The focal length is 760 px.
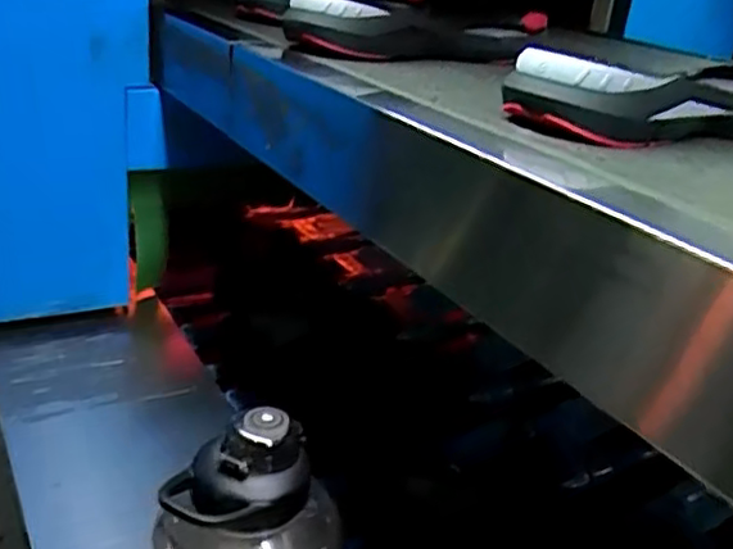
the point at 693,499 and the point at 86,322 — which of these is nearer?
the point at 693,499

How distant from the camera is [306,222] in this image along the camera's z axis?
58.66 inches

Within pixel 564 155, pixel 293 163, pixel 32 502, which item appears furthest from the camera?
pixel 32 502

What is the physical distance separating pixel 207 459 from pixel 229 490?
1.04 inches

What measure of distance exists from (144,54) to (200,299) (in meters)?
0.51

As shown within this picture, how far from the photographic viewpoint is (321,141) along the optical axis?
22.30 inches

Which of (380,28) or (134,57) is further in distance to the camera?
(134,57)

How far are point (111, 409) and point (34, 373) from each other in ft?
0.40

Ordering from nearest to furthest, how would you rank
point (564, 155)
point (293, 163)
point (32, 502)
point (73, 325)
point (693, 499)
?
point (564, 155), point (293, 163), point (32, 502), point (693, 499), point (73, 325)

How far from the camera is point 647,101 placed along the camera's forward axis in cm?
47.3

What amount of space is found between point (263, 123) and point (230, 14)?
0.28 metres

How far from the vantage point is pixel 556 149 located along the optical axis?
1.478 ft

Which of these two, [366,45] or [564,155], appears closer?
[564,155]

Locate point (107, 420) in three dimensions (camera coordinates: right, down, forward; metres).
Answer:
(-0.285, 0.160, 0.843)

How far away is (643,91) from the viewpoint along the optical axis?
0.47 metres

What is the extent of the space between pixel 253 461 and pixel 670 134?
344 millimetres

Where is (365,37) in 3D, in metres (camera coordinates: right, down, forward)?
(-0.001, -0.207, 0.666)

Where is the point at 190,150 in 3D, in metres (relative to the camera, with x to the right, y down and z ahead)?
(-0.219, -0.154, 0.953)

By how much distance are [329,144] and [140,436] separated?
43.8 cm

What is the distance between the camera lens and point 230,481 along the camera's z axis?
47.1 centimetres

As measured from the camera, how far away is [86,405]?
862mm

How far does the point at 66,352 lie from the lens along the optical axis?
0.97 meters

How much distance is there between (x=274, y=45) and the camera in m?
0.75
